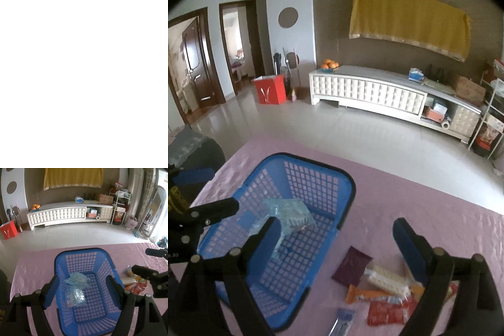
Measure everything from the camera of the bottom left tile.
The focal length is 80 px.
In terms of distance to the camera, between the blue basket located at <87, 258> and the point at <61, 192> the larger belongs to the point at <61, 192>.
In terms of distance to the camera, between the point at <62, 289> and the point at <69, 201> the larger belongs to the point at <69, 201>.
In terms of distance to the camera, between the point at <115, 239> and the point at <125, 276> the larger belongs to the point at <115, 239>.
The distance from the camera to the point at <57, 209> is 120.1 cm.
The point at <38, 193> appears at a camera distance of 108.0 cm.
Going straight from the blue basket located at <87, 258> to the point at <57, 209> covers 128.3 cm.
